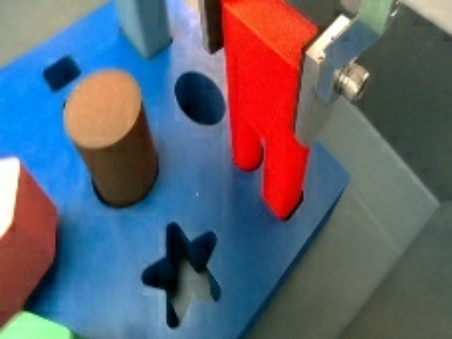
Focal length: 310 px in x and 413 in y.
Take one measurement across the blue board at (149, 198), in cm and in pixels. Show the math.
Real size ≈ 23.0 cm
Edge pixels: (17, 62), (259, 313)
Size in pixels = √((259 - 17)² + (313 - 62)²) = 349 px
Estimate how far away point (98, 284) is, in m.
0.171
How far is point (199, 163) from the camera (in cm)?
21.0
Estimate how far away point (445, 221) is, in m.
0.240
